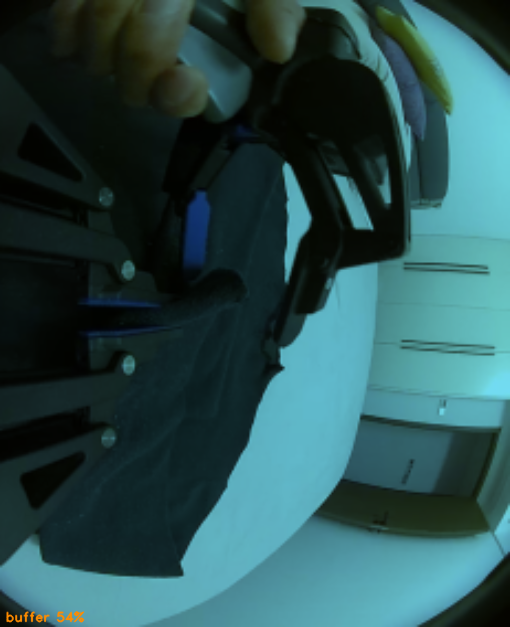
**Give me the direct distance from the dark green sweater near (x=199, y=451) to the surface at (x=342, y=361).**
57.2 cm

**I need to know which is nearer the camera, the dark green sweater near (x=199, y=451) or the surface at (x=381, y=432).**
the dark green sweater near (x=199, y=451)

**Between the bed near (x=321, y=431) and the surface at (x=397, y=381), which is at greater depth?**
the surface at (x=397, y=381)

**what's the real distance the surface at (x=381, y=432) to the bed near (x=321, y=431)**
299.9 cm

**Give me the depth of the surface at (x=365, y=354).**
103.5 cm

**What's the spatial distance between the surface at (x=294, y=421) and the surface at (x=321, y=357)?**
16.2 cm

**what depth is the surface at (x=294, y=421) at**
40.3 cm

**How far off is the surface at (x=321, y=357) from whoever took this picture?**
49.9 cm

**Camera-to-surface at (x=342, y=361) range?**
65.6 cm

